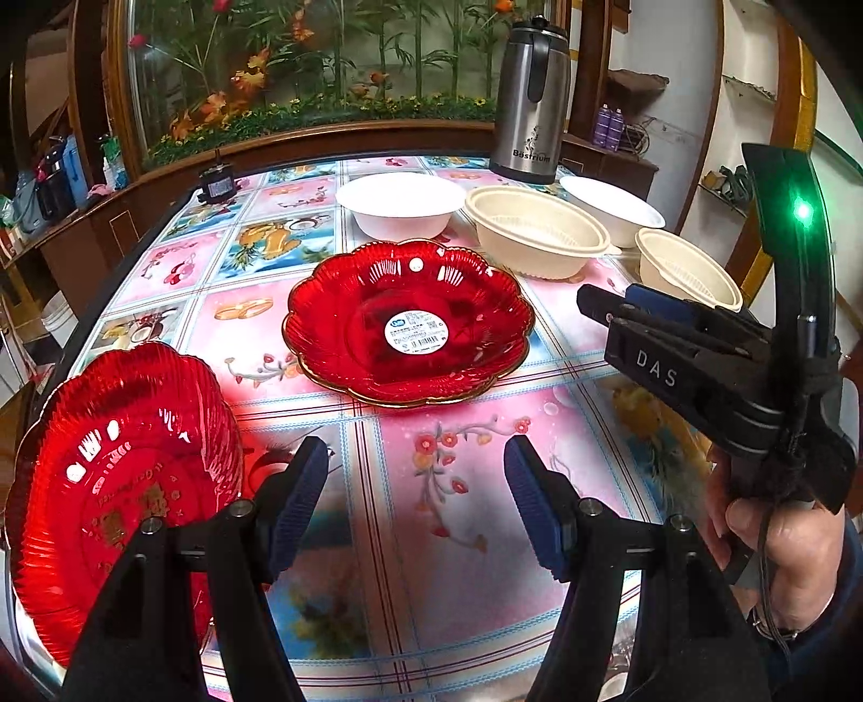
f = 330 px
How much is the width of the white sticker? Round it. 5 cm.
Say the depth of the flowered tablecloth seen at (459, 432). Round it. 18 cm.
